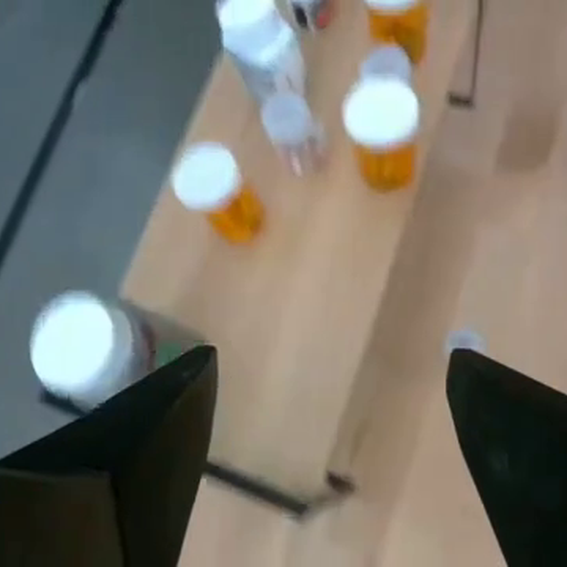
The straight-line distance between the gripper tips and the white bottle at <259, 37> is 28.8 centimeters.
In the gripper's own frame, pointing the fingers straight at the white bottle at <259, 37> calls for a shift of 2.9 centimeters left and 9.7 centimeters up.
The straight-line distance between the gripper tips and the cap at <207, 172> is 24.7 centimeters.
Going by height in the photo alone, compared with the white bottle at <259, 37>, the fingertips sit lower.
